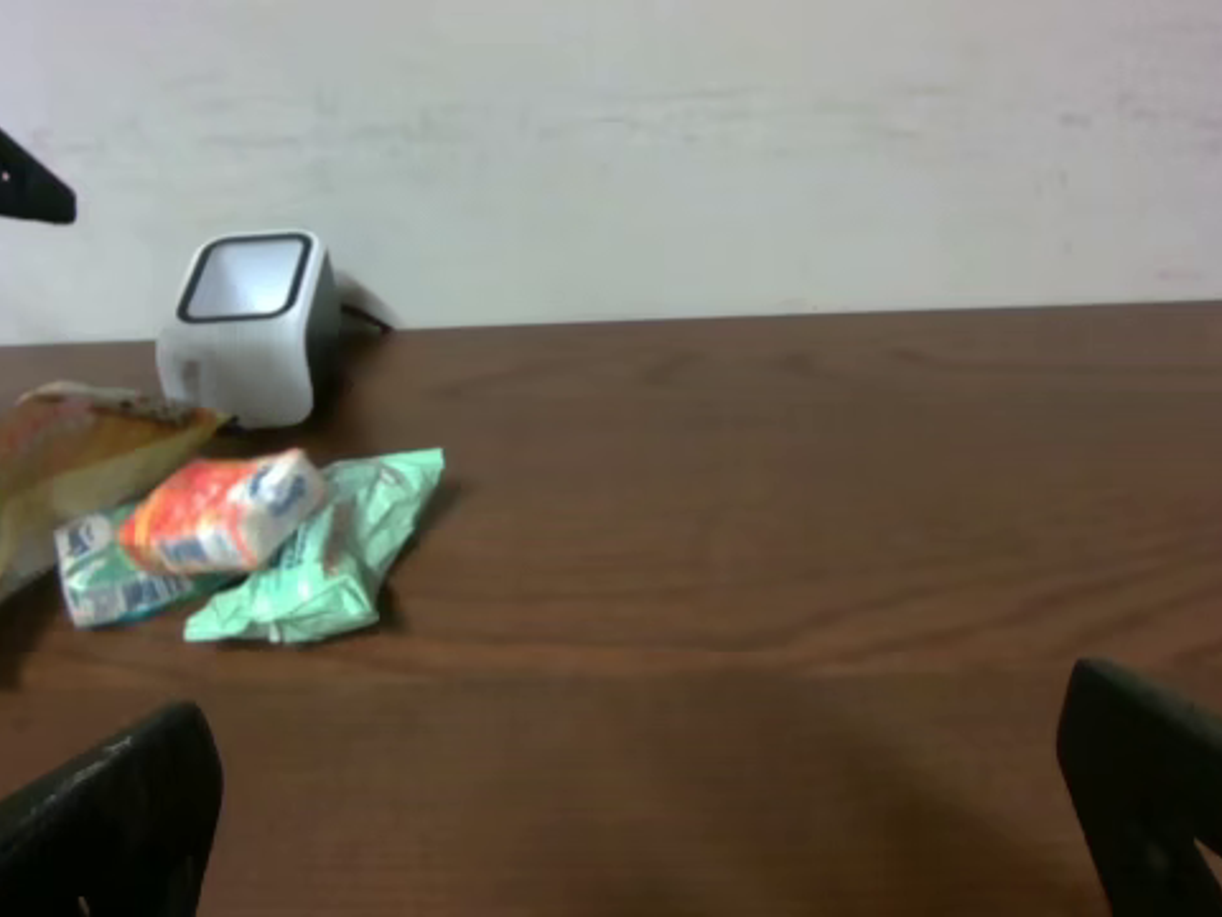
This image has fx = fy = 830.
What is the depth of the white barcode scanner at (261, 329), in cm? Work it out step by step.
True span: about 10.2 cm
Opposite edges: (164, 329), (339, 329)
Span in pixels = 339 - 164 = 175 px
Depth = focal length * true span / span in pixels = 830 * 10.2 / 175 = 48.4 cm
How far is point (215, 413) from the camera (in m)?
0.443
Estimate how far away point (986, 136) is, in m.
0.535
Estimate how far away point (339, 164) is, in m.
0.555
